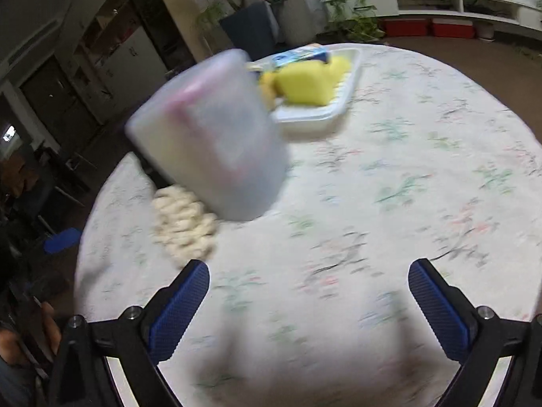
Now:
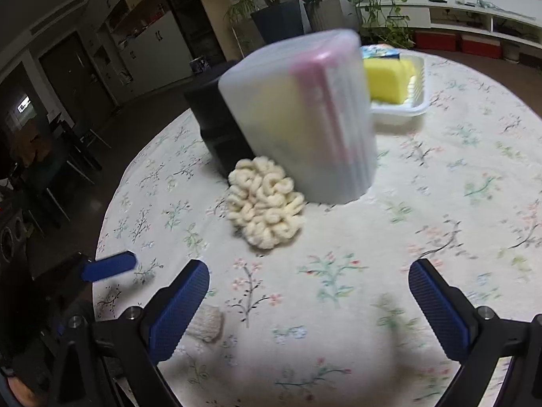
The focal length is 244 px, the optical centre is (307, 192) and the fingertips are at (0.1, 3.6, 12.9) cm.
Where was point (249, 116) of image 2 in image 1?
[155, 151]
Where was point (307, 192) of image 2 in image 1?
[219, 212]
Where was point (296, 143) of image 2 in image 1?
[191, 172]
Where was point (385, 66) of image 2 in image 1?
[303, 69]
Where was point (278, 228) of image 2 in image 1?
[191, 248]
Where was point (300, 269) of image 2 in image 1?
[213, 284]
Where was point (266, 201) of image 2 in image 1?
[178, 225]
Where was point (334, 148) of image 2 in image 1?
[218, 173]
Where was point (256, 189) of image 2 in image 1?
[170, 215]
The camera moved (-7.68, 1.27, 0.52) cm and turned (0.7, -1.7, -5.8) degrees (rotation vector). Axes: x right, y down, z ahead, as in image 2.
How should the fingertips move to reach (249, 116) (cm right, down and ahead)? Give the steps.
Match in image 1: (155, 151)
Lens distortion: too large to triangulate
Depth by eye ≈ 17.5 cm
Right of the camera ≈ -4.4 cm
Down from the camera ≈ -5.7 cm
Offset = (right, down, depth) - fingertips = (-4.4, -5.7, 17.5) - (0.1, 3.6, 12.9) = (-4.5, -9.3, 4.6) cm
Between the fingers? no
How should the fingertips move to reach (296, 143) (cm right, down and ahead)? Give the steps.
Match in image 1: (191, 172)
Lens distortion: too large to triangulate
Depth by eye ≈ 17.4 cm
Right of the camera = (x - centre x) × depth / focal length = (296 - 307) × 17.4 / 244 = -0.8 cm
Down from the camera = (y - centre y) × depth / focal length = (143 - 192) × 17.4 / 244 = -3.5 cm
Offset = (right, down, depth) - fingertips = (-0.8, -3.5, 17.4) - (0.1, 3.6, 12.9) = (-0.9, -7.1, 4.5) cm
Between the fingers? no
